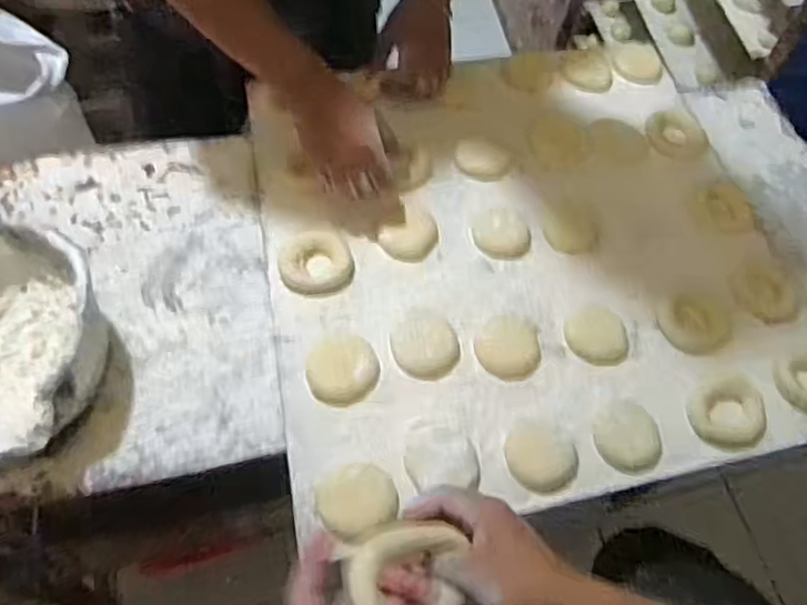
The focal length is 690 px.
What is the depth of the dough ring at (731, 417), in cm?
68.1
